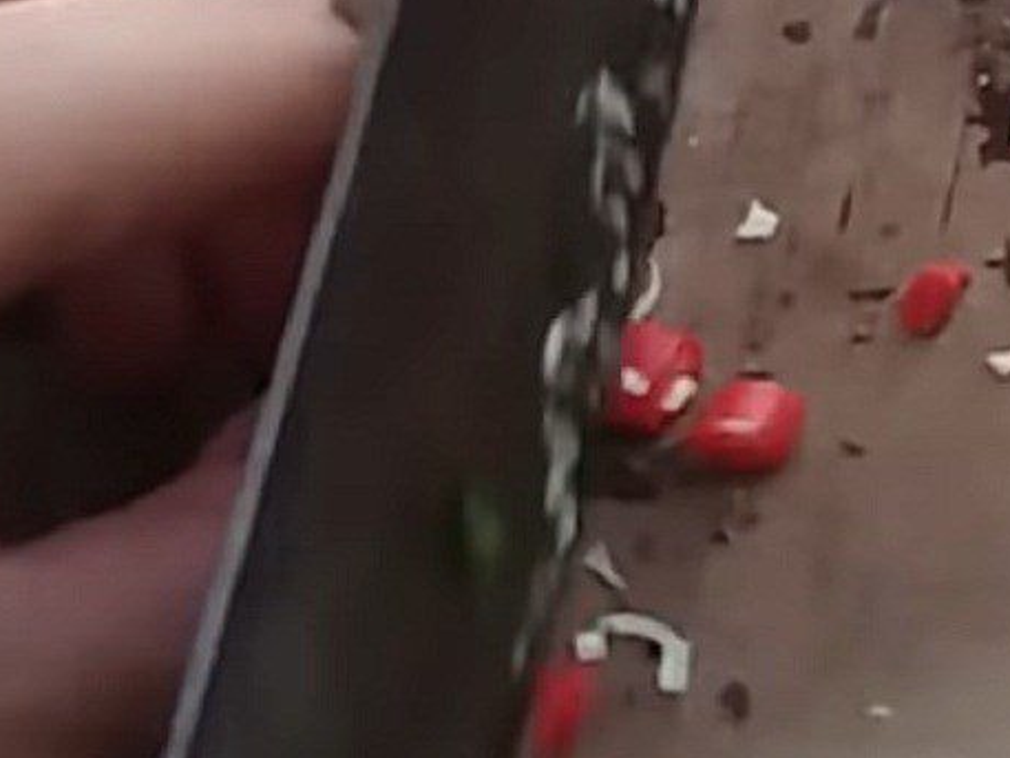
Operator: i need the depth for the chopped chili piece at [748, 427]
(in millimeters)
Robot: I'd estimate 515 millimeters.
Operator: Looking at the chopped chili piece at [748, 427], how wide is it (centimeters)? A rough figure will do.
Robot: Looks like 1 centimeter.
